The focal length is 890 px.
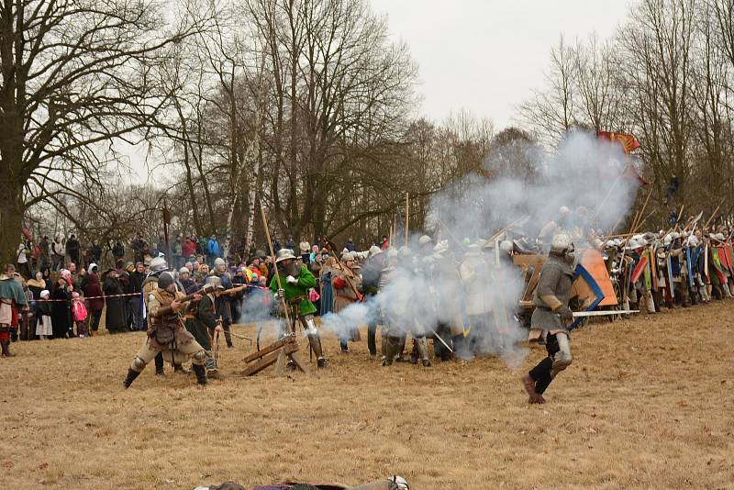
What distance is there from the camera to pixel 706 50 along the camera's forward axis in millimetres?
33375

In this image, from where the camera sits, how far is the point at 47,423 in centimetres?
967

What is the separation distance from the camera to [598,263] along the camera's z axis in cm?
1388

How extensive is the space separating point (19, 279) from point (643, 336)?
1246cm

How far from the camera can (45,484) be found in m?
7.04

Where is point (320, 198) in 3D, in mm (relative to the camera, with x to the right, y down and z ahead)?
(-1851, -1851, 35375)

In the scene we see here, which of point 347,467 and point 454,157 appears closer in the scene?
point 347,467

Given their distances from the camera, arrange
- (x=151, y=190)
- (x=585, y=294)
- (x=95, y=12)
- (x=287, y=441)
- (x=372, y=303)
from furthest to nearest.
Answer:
(x=151, y=190)
(x=95, y=12)
(x=372, y=303)
(x=585, y=294)
(x=287, y=441)

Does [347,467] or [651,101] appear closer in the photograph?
[347,467]

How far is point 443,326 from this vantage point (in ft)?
47.0

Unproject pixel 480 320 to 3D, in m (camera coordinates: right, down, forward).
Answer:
(1.81, 1.21, 14.14)

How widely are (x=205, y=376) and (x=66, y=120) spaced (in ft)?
35.3

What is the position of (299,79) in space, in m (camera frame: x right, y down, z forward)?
(-2.64, -6.48, 34.66)

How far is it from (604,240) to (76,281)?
13628mm

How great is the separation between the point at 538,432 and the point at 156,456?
11.4ft

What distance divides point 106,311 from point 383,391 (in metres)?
13.4

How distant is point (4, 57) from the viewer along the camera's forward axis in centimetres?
2095

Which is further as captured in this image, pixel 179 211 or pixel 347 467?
pixel 179 211

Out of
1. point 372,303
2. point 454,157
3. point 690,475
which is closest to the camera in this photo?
point 690,475

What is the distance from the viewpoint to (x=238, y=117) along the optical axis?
3250 centimetres

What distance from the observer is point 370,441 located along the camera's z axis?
320 inches

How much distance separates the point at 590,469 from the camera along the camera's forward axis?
687 cm

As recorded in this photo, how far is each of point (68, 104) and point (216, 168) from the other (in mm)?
12836
